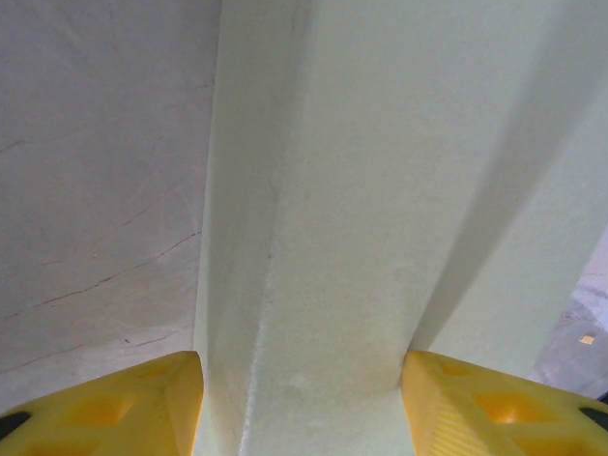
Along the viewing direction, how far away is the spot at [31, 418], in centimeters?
6.1 cm
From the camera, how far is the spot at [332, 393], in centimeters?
8.5 cm
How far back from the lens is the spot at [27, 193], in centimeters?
7.4 cm
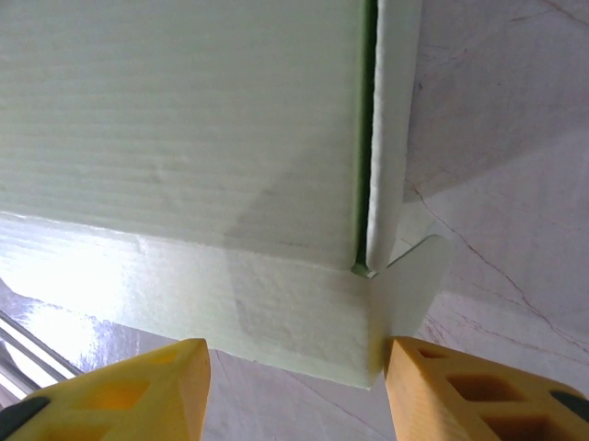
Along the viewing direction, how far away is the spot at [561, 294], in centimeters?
9.7 cm
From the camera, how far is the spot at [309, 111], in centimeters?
6.5 cm
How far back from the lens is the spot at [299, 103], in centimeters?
6.6 cm
